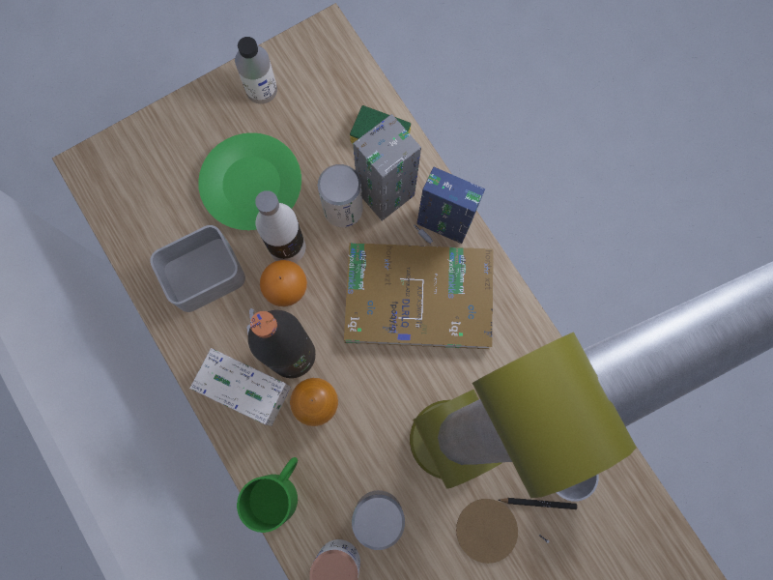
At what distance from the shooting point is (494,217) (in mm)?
1958

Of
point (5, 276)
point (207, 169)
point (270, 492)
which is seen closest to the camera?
point (5, 276)

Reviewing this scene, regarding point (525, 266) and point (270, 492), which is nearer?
point (270, 492)

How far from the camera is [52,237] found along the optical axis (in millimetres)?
1404

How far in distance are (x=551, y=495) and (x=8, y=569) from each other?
137.3cm

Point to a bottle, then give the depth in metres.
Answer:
(281, 343), 0.943 metres

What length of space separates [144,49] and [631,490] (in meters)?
1.714

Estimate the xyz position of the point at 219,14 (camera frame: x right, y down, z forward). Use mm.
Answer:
(-474, -781, 2076)

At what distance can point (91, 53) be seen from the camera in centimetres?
204.7

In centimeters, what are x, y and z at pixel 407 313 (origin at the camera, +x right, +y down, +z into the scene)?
(3.3, 3.7, 115.6)

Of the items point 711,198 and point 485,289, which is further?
point 711,198

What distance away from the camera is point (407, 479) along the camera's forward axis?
113.0cm

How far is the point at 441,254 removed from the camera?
117.7 centimetres

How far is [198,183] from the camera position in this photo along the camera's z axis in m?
1.210

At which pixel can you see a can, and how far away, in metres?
(340, 195), 1.098 metres

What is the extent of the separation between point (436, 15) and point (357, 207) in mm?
1157

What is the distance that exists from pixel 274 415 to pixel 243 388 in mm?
73

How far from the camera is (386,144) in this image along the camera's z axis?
1.029 m

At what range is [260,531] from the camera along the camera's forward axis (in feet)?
3.361
